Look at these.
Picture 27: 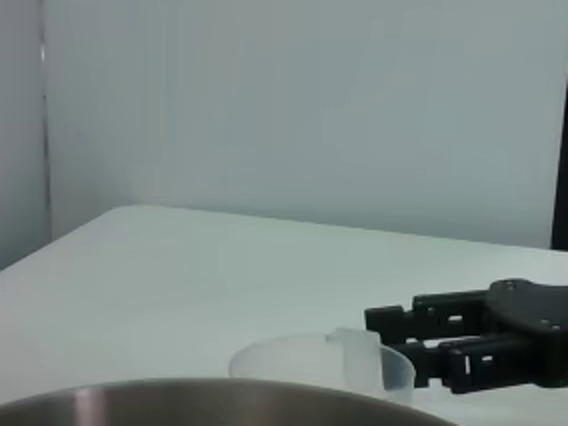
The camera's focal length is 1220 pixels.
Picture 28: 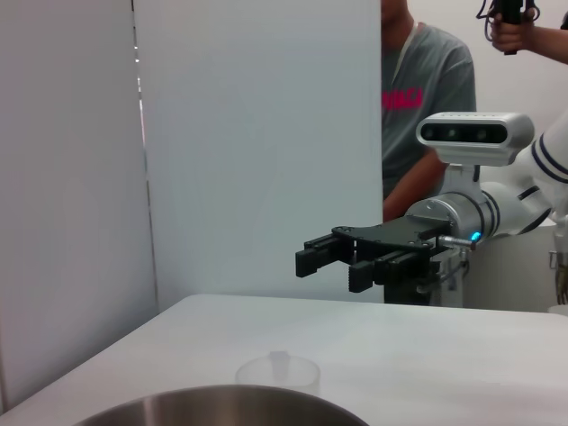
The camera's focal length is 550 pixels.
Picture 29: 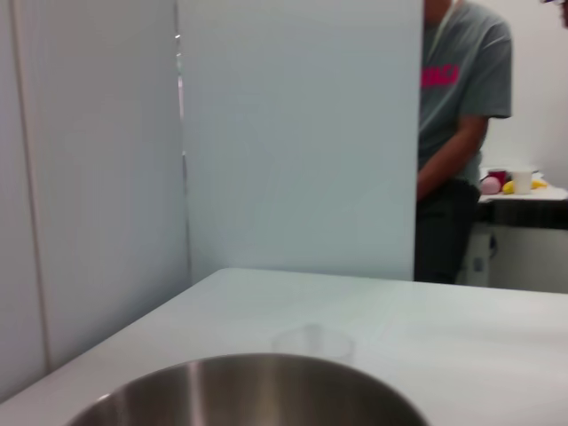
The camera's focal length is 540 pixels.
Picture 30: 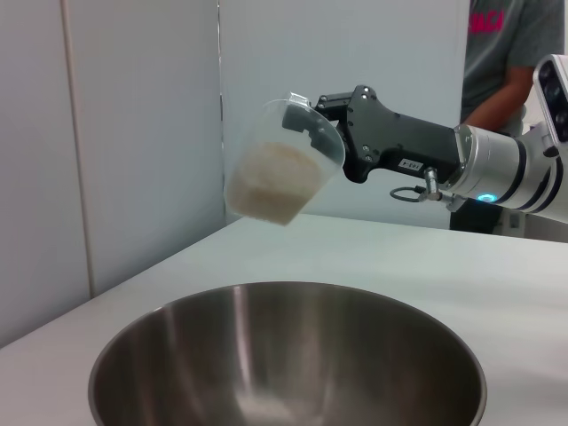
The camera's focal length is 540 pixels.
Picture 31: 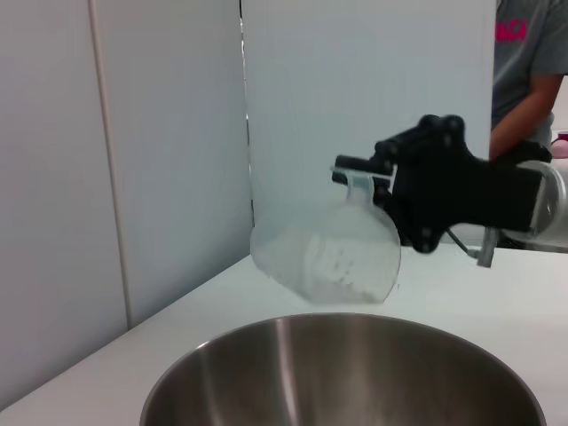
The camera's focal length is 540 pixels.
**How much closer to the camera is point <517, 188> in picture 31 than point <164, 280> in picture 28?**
22.5 inches

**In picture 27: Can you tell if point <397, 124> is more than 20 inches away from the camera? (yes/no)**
yes

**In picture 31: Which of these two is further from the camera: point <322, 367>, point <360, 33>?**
point <360, 33>

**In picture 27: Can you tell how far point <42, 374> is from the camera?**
25.0 inches

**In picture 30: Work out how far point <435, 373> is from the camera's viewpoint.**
13.3 inches

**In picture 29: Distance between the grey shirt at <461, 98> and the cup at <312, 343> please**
39.8 inches

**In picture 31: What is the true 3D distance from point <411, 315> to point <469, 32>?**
16.7 inches

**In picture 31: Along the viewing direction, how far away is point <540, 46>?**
50.0 inches

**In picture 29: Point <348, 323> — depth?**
27.4 inches

